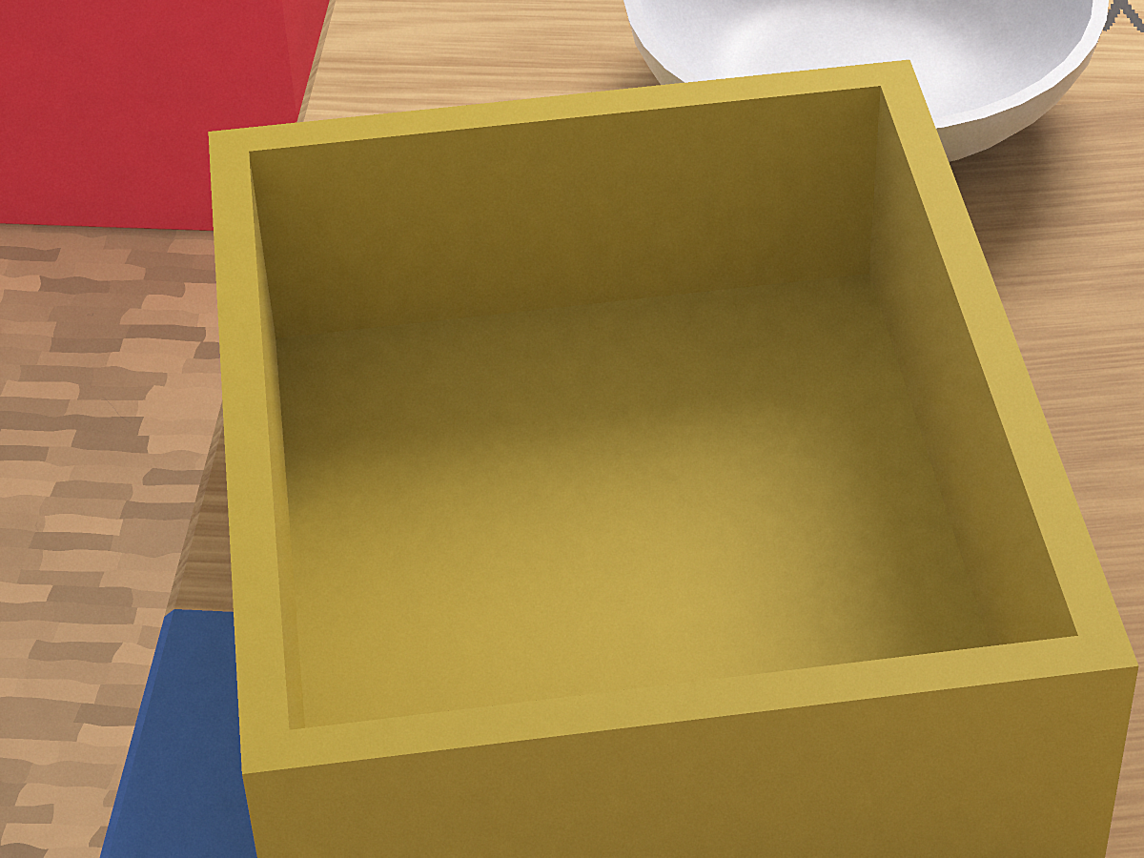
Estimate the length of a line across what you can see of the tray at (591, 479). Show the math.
Real size ≈ 12.5 cm
Endpoints: (228, 499), (1059, 455)
Size in pixels = √((1059 - 228)² + (499 - 455)²) = 832 px
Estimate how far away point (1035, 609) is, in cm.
40.0
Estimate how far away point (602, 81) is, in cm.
55.2
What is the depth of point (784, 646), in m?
0.434
